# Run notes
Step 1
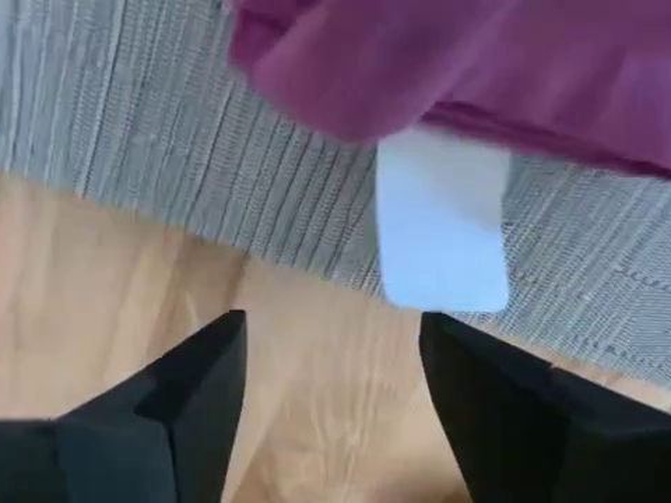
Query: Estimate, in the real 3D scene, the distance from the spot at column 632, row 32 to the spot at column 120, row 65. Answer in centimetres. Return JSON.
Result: {"value_cm": 11.1}
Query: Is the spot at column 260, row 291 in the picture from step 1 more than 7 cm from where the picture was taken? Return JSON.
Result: {"value": true}
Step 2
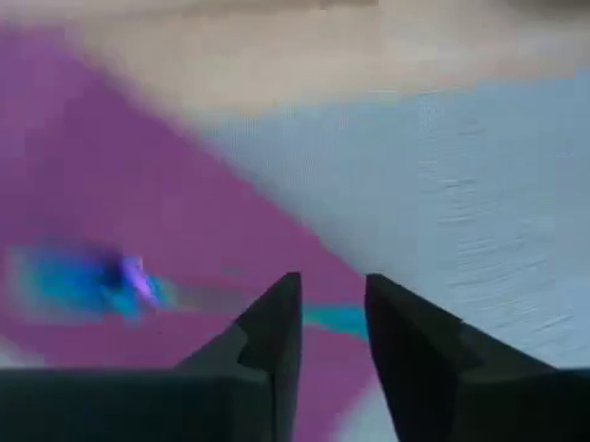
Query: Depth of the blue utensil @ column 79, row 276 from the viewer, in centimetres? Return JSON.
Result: {"value_cm": 18.2}
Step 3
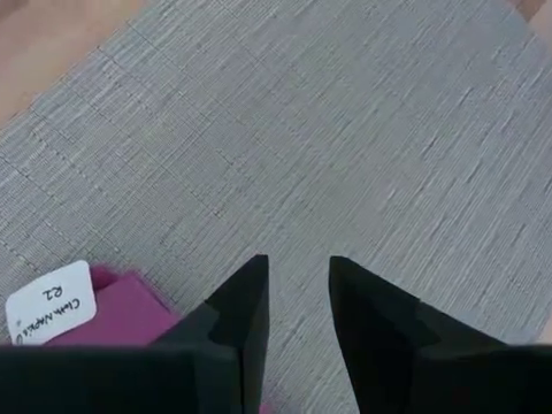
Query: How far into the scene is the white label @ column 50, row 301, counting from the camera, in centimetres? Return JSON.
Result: {"value_cm": 19.9}
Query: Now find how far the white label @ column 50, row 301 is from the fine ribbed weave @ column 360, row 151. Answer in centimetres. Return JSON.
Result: {"value_cm": 21.4}
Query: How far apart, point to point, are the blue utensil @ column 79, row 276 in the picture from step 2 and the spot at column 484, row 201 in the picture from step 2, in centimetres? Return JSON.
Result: {"value_cm": 22.1}
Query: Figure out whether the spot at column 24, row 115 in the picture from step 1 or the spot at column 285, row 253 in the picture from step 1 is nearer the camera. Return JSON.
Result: {"value": "spot at column 24, row 115 in the picture from step 1"}
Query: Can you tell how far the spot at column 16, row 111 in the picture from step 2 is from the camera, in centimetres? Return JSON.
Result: {"value_cm": 17.3}
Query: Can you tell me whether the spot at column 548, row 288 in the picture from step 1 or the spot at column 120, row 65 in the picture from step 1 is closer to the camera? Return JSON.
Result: {"value": "spot at column 120, row 65 in the picture from step 1"}
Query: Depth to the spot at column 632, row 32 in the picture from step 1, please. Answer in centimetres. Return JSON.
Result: {"value_cm": 10.3}
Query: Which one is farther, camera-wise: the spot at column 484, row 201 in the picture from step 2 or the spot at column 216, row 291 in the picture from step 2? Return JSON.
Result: {"value": "spot at column 484, row 201 in the picture from step 2"}
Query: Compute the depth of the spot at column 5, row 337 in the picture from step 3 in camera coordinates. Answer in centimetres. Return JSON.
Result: {"value_cm": 19.7}
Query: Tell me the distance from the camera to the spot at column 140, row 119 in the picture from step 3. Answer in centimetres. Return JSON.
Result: {"value_cm": 23.0}
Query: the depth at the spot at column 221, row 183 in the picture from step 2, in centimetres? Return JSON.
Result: {"value_cm": 19.6}
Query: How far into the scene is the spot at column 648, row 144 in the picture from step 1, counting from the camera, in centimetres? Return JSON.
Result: {"value_cm": 11.4}
